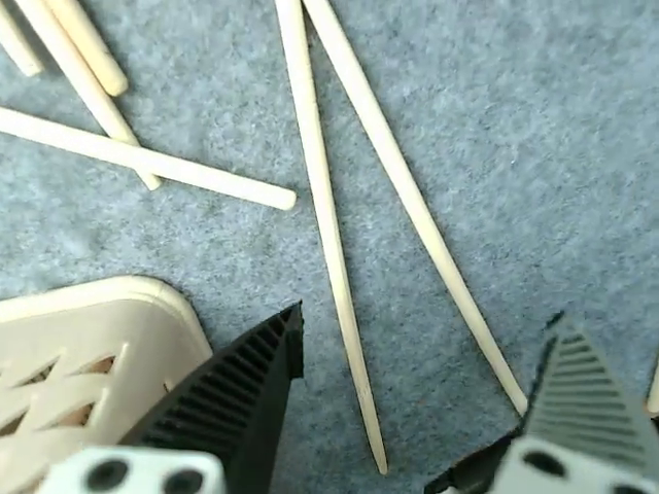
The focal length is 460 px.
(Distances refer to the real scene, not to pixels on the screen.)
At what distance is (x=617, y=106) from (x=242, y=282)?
0.12 metres

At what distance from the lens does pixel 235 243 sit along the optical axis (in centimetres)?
14.2

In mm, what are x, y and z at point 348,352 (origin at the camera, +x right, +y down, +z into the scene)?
(7, 38, 166)

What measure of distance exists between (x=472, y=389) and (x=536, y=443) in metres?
0.12

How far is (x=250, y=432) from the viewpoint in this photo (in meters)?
0.09

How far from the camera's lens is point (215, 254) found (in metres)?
0.14

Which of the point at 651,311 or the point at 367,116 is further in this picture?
the point at 651,311

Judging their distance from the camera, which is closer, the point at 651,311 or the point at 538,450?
the point at 538,450

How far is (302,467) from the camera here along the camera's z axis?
0.20 meters

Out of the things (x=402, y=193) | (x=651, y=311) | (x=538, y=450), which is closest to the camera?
(x=538, y=450)

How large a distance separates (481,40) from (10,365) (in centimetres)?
14.8

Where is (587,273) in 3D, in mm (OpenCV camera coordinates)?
(88, 9, 159)

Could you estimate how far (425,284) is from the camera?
156 millimetres

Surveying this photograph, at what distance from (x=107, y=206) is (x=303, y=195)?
5.6 cm

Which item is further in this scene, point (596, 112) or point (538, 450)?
point (596, 112)

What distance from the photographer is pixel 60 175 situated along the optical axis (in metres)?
0.13

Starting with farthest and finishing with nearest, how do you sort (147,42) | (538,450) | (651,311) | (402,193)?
(651,311)
(402,193)
(147,42)
(538,450)

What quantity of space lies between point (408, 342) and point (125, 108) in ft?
0.39

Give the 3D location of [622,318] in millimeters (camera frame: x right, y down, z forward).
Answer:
(108, 27, 172)

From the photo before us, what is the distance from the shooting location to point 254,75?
4.59 inches

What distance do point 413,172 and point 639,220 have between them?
3.05 inches

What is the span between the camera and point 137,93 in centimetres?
11.7

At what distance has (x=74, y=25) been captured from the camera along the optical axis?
0.10m
